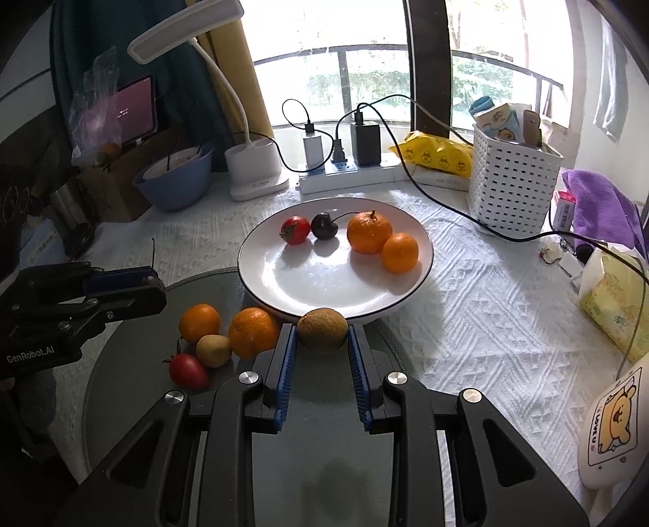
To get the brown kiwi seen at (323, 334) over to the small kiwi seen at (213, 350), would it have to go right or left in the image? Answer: Left
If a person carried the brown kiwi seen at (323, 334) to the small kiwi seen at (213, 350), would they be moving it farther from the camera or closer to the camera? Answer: Farther
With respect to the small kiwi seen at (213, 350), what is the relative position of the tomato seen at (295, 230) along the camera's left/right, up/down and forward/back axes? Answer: Right: 5.2 centimetres, up: 9.6 centimetres, forward: 8.5 centimetres
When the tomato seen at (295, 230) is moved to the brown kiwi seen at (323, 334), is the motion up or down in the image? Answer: Down
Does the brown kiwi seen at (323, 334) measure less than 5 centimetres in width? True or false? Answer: True
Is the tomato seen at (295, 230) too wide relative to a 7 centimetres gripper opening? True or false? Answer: False
